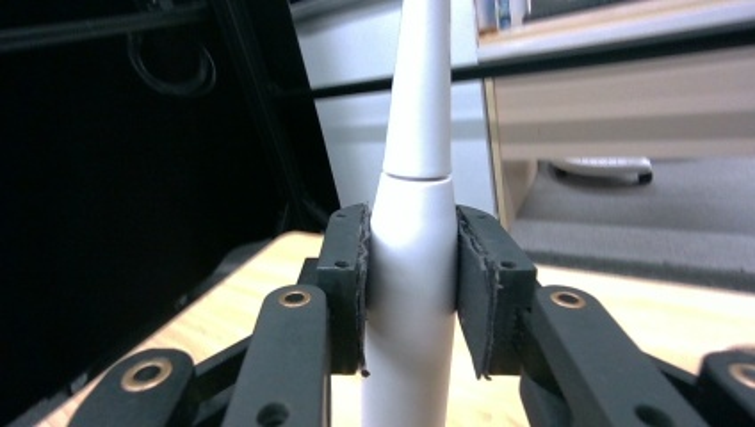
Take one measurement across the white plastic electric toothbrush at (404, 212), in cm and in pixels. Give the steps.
Physical size: about 1.9 cm
Endpoints: (373, 211), (455, 215)
Size in the image = sqrt((455 - 373)^2 + (215 - 211)^2) = 82 px
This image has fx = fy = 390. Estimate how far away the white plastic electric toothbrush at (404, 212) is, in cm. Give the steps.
Distance from the camera = focal length * physical size / size in the image = 390 * 1.9 / 82 = 9.0 cm
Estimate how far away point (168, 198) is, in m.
1.12
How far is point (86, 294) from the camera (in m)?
0.97
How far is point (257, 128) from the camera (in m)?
1.35
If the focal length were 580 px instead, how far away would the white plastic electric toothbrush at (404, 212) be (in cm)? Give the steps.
Distance from the camera = focal length * physical size / size in the image = 580 * 1.9 / 82 = 13.4 cm
